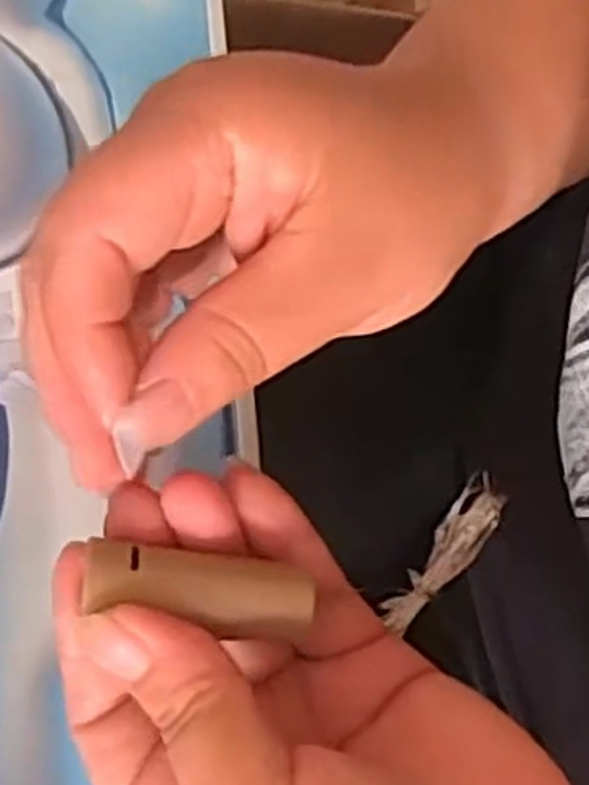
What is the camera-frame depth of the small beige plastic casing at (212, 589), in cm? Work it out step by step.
Opposite edges: (81, 577), (316, 607)
Actual size parallel to the image plane ≈ 5.1 cm
Size in the image = √((316 − 81)² + (607 − 577)²) = 237 px
Focal length ≈ 1000 px
Depth = focal length × actual size ÷ size in the image = 1000 × 5.1 ÷ 237 = 21.5 cm
